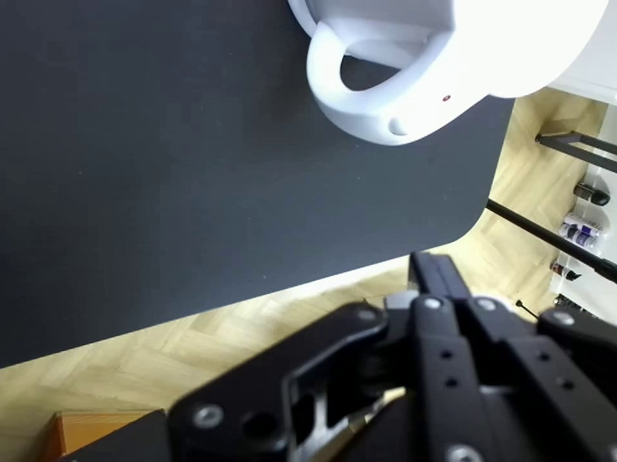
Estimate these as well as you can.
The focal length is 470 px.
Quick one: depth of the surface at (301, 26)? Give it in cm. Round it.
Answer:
37 centimeters.
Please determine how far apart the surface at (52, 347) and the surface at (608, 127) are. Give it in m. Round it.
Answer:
2.33 meters.
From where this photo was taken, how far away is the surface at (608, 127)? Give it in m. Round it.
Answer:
2.04 meters.
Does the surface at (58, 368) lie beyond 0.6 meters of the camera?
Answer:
Yes.
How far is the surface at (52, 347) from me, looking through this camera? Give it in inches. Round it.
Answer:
16 inches.
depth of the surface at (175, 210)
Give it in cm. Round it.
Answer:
39 centimeters.
